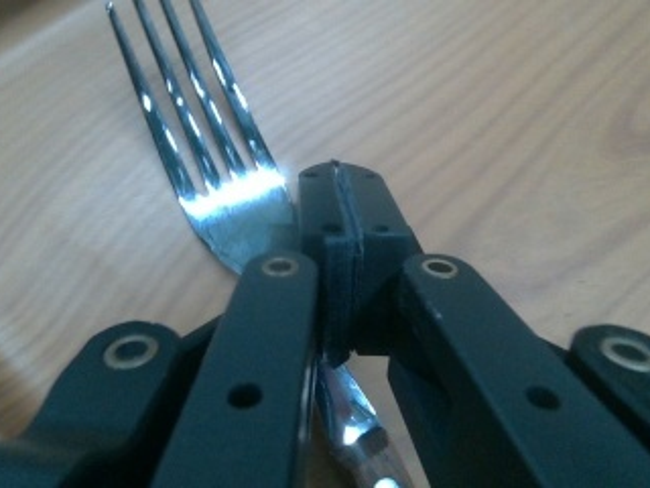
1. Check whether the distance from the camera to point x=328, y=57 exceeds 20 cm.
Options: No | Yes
No
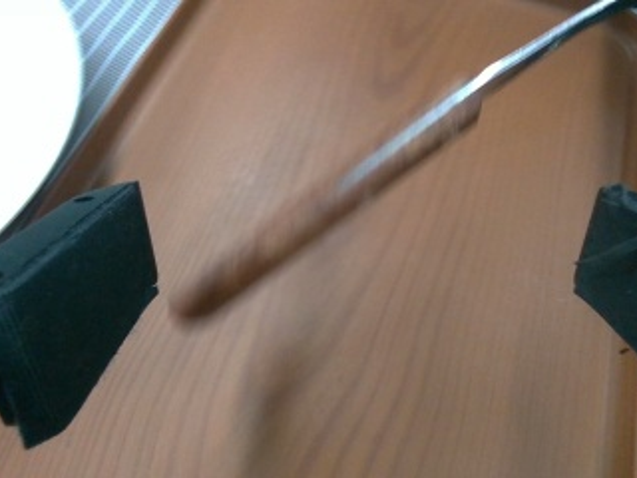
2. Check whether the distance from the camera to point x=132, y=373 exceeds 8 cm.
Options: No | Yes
Yes
